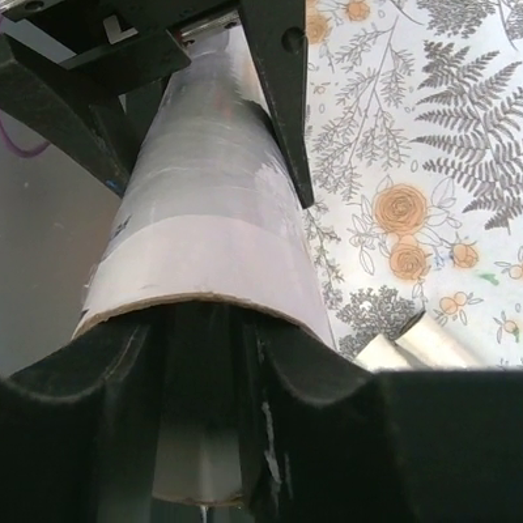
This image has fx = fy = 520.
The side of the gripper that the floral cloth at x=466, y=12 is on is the right.
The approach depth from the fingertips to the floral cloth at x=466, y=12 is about 11.8 inches.
